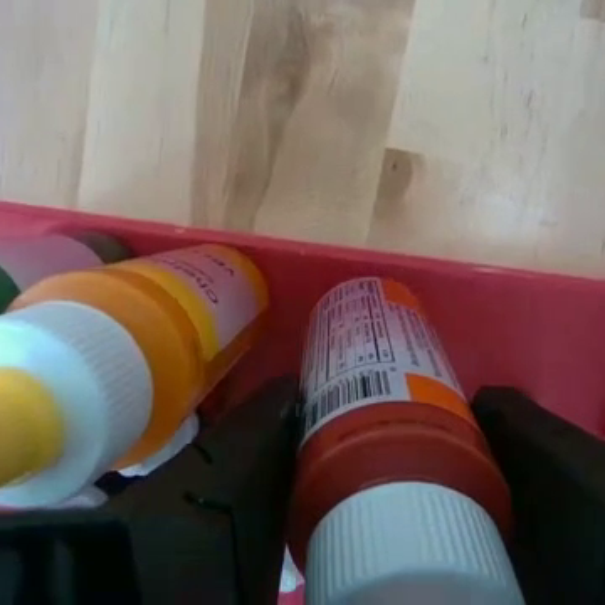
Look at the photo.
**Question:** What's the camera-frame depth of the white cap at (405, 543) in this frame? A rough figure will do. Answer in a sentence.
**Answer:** The camera is 6 cm from the white cap at (405, 543).

